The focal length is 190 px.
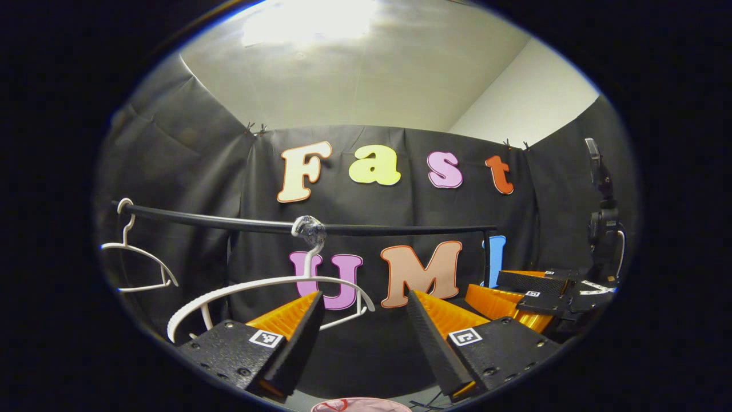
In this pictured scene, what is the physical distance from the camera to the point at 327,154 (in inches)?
33.12

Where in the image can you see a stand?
(603, 217)

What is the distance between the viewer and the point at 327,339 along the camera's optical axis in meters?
0.53

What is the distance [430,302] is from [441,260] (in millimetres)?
635

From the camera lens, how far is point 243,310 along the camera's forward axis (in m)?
0.54

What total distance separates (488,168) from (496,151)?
226mm

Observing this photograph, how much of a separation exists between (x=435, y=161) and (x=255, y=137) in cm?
110.7

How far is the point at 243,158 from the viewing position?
2.784 feet

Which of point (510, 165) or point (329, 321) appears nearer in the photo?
point (329, 321)

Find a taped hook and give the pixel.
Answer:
(309, 229)

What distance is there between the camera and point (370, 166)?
2.672ft

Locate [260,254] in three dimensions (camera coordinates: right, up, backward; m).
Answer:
(-0.443, -0.227, -0.650)

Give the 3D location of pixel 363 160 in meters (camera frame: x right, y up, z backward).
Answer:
(-0.014, 0.244, -0.828)

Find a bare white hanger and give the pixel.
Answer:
(265, 282)

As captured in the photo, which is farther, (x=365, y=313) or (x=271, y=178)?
(x=271, y=178)

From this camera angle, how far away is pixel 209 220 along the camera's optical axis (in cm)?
16.7

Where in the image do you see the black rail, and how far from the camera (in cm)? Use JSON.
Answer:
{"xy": [400, 230], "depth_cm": 28.0}

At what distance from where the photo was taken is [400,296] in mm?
619

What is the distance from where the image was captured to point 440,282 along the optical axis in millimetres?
643

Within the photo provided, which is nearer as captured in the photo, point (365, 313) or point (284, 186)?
point (365, 313)

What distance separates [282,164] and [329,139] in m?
0.29
